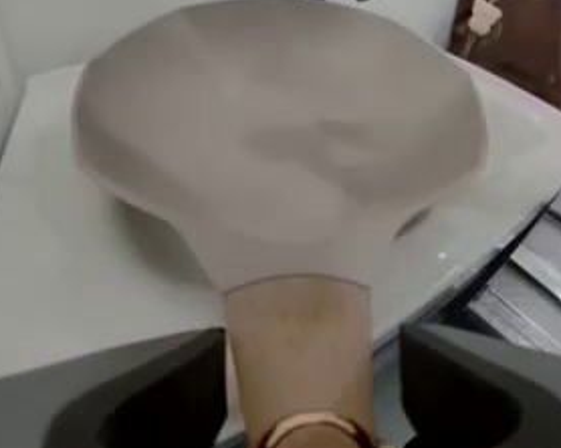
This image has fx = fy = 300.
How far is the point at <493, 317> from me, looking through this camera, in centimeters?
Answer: About 69 centimeters from the camera.
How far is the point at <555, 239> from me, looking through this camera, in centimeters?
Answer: About 74 centimeters from the camera.
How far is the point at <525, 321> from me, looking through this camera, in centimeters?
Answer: About 65 centimeters from the camera.
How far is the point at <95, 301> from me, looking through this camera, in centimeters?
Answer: About 15 centimeters from the camera.
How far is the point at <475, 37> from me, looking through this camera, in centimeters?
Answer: About 51 centimeters from the camera.
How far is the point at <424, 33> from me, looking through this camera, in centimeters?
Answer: About 55 centimeters from the camera.
